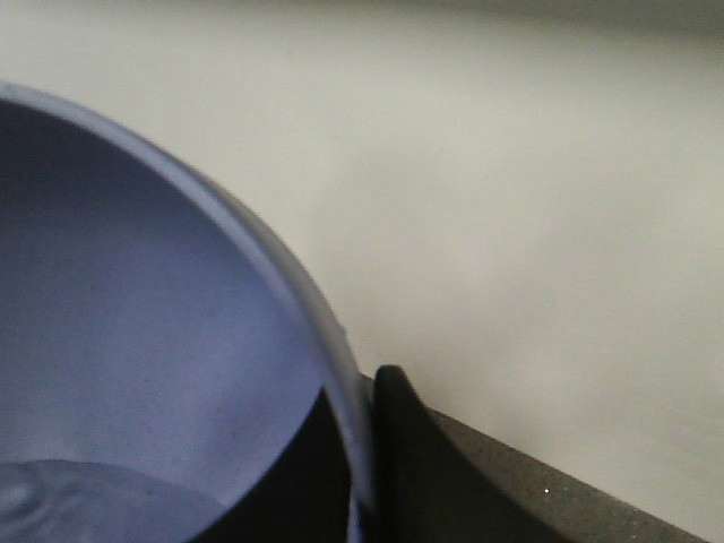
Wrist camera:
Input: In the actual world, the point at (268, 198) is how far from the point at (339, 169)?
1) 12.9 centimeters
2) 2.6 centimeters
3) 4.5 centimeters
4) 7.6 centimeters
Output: 4)
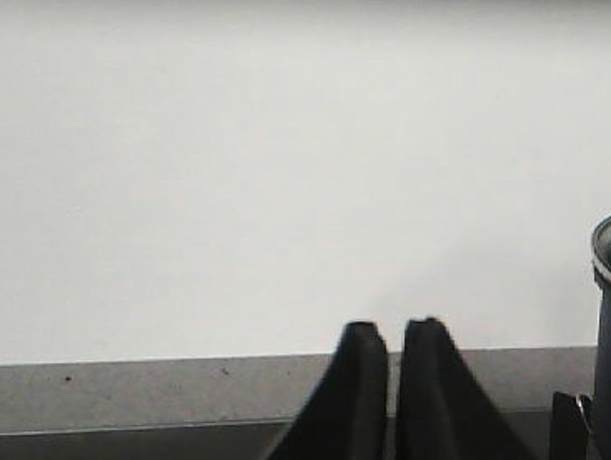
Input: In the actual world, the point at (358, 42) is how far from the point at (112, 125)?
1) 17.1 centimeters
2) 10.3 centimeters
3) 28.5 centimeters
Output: 1)
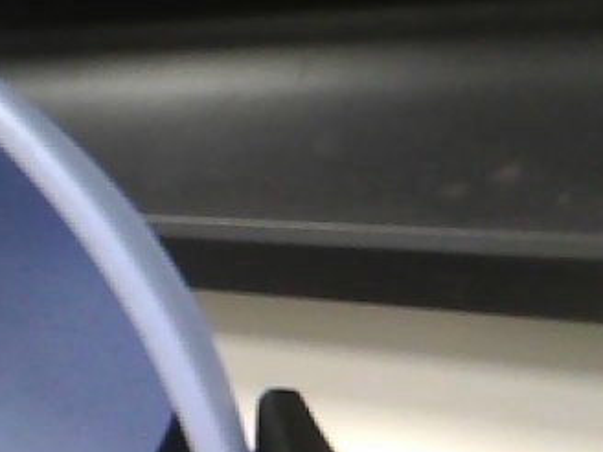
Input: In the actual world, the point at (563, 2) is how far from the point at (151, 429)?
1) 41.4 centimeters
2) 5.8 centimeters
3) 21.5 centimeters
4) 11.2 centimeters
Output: 3)
